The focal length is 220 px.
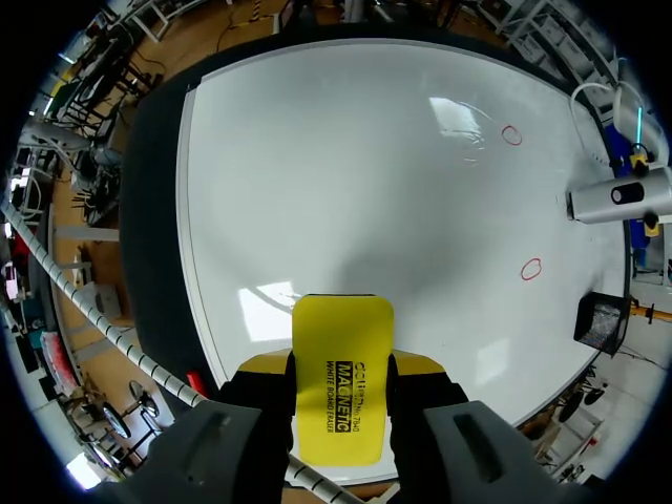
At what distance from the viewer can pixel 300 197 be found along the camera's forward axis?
0.591ft

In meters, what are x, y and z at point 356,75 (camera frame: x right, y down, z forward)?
(0.016, -0.195, 0.177)

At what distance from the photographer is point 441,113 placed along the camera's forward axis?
179 millimetres

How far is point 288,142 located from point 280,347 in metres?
0.186

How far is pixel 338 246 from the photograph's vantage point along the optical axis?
18.1 centimetres

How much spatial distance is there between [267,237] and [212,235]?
0.056 metres

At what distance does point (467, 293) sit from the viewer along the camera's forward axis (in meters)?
0.183

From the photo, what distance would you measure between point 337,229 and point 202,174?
0.488ft

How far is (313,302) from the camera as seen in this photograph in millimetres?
98

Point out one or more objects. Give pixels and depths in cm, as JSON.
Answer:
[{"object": "yellow eraser", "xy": [341, 377], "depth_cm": 9.2}]

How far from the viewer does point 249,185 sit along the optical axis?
179 millimetres

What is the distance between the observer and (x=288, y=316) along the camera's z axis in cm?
18.2

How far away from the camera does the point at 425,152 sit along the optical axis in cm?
18.0

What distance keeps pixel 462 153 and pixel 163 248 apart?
1.075 ft

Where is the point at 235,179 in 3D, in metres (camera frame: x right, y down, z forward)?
(-0.098, -0.072, 0.179)
